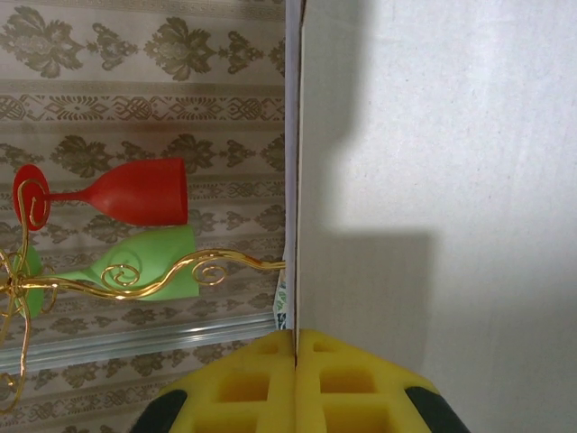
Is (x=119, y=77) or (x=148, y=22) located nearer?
(x=148, y=22)

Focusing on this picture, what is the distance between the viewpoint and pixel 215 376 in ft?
0.226

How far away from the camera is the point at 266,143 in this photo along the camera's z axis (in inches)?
19.64

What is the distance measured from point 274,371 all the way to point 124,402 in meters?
0.816

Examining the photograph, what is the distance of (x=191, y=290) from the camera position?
38.4cm

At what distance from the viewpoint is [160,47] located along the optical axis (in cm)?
37.7

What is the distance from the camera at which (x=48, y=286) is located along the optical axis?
318mm

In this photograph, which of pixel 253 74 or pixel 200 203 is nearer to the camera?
pixel 253 74

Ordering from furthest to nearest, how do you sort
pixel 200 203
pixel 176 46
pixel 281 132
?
1. pixel 200 203
2. pixel 281 132
3. pixel 176 46

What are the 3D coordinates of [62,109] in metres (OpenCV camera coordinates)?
(-0.263, -0.123, 0.401)

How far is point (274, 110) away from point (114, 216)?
0.777ft

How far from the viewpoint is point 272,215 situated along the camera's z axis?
0.611 meters

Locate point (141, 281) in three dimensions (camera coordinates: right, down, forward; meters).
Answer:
(-0.152, 0.066, 0.355)

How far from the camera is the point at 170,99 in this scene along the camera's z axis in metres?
0.421

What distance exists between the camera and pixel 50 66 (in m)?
0.365

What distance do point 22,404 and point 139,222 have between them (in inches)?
23.32

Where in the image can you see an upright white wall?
(432, 180)

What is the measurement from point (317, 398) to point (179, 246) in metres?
0.335
